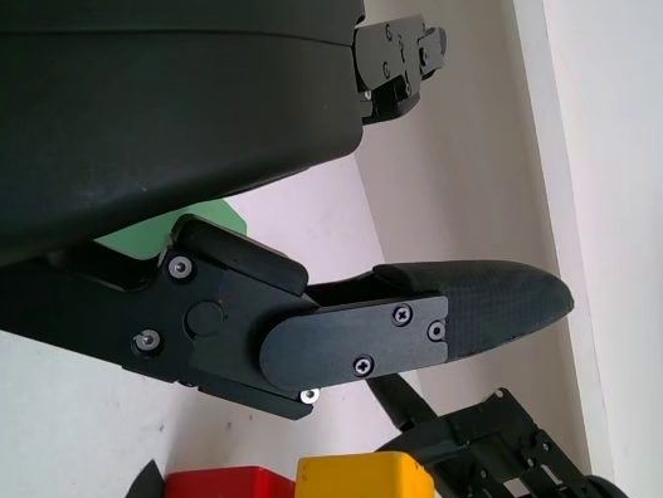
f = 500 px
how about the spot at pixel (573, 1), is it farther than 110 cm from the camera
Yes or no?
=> no
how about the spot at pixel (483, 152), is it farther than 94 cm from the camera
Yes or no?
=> no
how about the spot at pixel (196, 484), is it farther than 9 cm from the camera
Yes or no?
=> yes
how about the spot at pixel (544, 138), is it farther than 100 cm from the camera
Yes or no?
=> no
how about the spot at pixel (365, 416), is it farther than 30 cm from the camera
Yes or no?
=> yes
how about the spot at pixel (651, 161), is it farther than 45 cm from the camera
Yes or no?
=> yes
